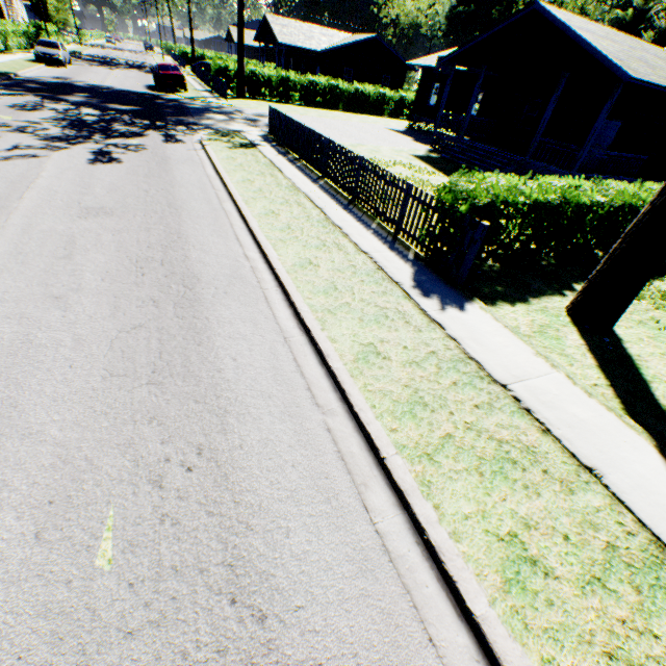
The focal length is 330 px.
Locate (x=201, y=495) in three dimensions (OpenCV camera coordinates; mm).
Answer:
(-1158, 1433, 2930)

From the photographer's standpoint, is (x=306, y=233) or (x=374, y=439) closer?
(x=374, y=439)

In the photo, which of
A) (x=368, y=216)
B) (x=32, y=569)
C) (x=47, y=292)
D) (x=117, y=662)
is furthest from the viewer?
(x=368, y=216)

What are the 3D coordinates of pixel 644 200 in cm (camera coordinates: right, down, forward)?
(842, -359, 900)

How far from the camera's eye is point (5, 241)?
222 inches

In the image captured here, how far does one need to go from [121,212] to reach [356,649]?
8.36 metres

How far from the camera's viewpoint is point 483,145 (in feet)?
61.0

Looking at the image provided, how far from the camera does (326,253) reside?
22.7ft

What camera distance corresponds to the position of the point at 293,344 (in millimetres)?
4695

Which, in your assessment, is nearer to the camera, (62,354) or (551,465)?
(551,465)

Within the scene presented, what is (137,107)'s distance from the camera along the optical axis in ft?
58.3

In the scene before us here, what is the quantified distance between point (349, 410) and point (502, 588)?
205cm

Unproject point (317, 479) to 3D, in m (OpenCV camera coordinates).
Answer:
(-0.15, 1.41, 3.21)

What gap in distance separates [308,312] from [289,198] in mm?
5532

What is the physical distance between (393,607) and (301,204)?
874 centimetres

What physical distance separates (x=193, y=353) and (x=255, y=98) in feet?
116

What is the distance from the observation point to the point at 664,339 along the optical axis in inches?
251

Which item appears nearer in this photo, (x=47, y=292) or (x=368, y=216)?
(x=47, y=292)

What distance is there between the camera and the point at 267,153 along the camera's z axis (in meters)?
13.4

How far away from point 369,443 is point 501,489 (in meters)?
1.34

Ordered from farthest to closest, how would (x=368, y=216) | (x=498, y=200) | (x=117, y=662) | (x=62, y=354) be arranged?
(x=368, y=216) → (x=498, y=200) → (x=62, y=354) → (x=117, y=662)

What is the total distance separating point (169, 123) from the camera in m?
15.7

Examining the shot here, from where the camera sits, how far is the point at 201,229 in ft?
23.6
